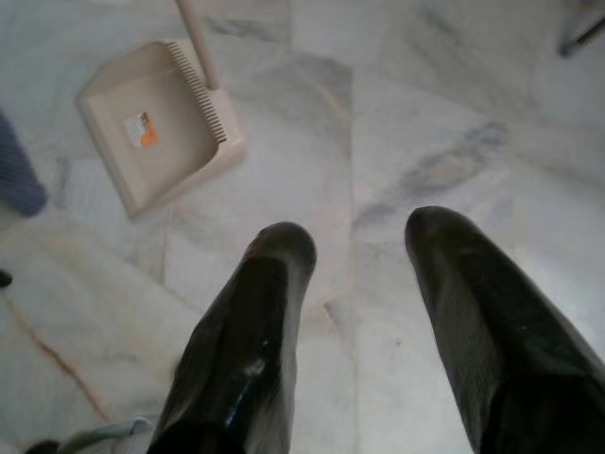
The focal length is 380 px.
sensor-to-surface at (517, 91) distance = 84.0 cm.
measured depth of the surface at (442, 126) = 79.1 cm.
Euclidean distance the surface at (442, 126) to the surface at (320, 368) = 54.0 cm.
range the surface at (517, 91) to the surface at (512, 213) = 28.8 cm.
